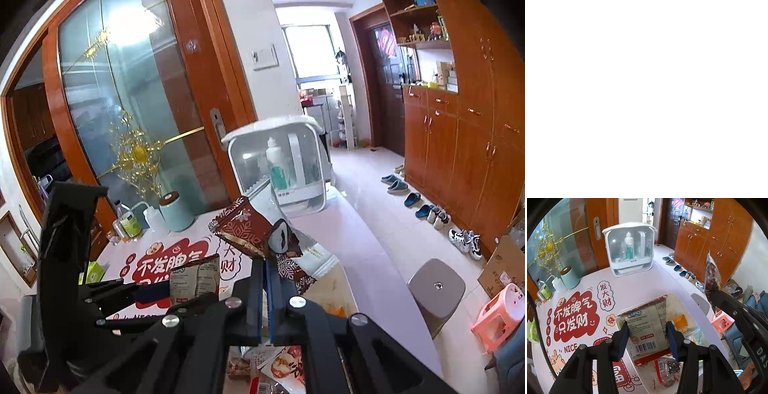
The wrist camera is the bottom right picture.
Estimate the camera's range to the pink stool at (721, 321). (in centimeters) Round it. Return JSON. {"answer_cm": 103}
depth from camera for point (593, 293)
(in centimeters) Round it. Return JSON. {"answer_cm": 43}
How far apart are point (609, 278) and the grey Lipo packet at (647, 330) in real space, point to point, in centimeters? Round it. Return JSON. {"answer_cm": 49}
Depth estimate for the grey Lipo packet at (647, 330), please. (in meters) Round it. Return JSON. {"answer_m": 0.11}
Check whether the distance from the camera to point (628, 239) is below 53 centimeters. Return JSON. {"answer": true}
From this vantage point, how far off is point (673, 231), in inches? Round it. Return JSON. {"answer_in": 82}
